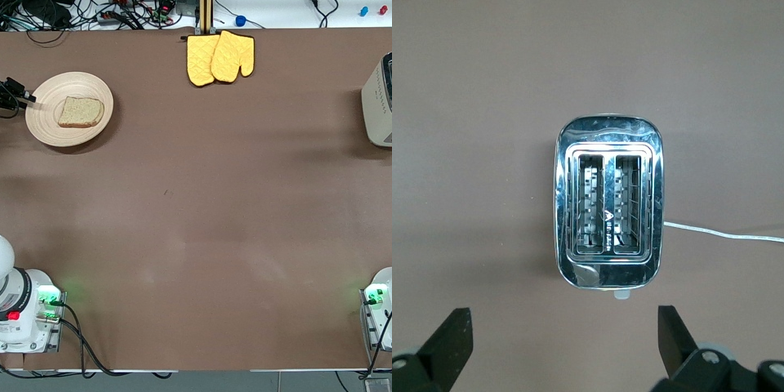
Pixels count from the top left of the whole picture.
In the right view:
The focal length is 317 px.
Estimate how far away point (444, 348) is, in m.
0.121
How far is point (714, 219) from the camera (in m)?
0.628
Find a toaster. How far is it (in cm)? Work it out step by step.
Pixel: (609, 202)
Endpoints: (608, 115), (608, 289)
Apparent size = 289 − 115 = 174 px
Physical size ≈ 24.7 cm
Distance from the camera = focal length × physical size ÷ apparent size = 317 × 24.7 ÷ 174 = 45.0 cm
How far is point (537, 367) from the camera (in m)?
0.647
